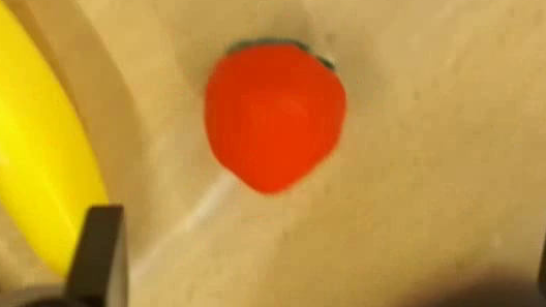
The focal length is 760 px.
quick check: point (47, 130) or point (262, 220) closer to cam? Reply in plain English.
Closer: point (47, 130)
Camera distance of the red strawberry at pixel (276, 114)? Reply in plain English.
Somewhere near 9.3 inches.
depth from camera for point (315, 117)
Reply in plain English.
9.4 inches from the camera.
Distance of point (134, 246) from the lens? Reply in plain English.
About 11.0 inches.
Tell me the distance from the viewpoint to point (62, 31). Reply in plain English.
Looks like 10.0 inches.
